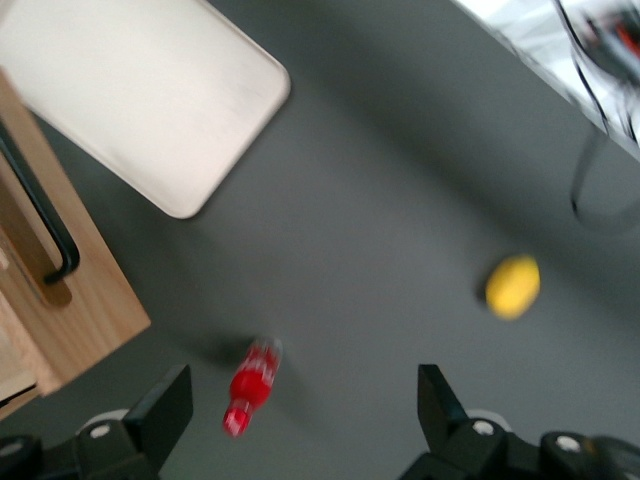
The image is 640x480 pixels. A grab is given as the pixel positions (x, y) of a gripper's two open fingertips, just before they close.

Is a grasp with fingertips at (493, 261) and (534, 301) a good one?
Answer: Yes

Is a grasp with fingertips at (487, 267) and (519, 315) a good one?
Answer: Yes

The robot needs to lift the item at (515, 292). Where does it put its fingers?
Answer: [[493, 262], [534, 301]]

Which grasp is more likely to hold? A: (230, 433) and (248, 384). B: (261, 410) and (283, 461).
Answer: A

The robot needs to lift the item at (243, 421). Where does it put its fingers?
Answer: [[227, 398], [256, 417]]

